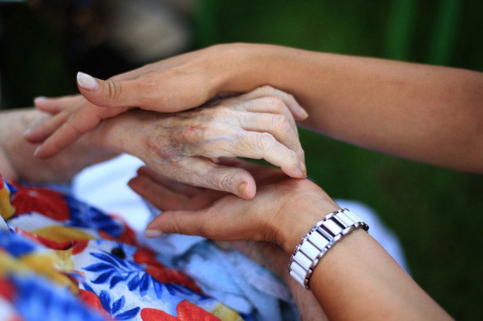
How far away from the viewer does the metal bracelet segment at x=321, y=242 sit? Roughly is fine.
Looks like 0.36 m.
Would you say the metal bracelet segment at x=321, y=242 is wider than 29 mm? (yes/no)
no
